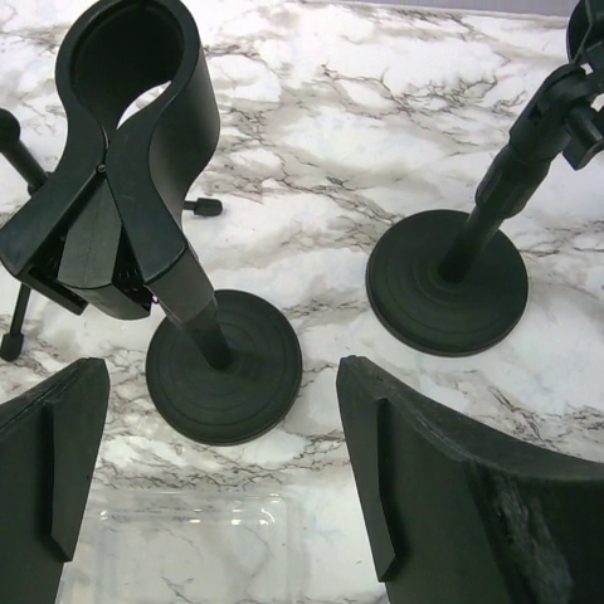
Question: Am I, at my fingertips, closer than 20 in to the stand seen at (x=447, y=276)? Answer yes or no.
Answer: Yes

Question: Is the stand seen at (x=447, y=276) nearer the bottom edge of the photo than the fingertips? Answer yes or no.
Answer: No

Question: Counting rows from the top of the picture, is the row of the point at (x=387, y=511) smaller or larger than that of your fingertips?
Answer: Larger

